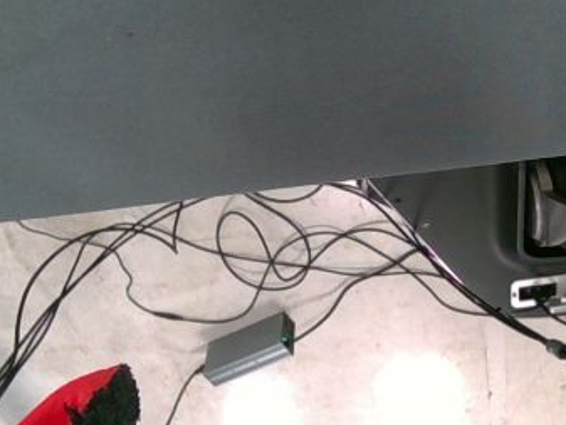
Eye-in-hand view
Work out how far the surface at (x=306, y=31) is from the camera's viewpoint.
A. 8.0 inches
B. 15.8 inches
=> A
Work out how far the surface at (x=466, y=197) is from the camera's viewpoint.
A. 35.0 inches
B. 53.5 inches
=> A
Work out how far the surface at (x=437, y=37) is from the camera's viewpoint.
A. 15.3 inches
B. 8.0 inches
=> B
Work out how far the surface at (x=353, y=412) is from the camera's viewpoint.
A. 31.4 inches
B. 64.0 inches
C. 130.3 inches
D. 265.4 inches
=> B
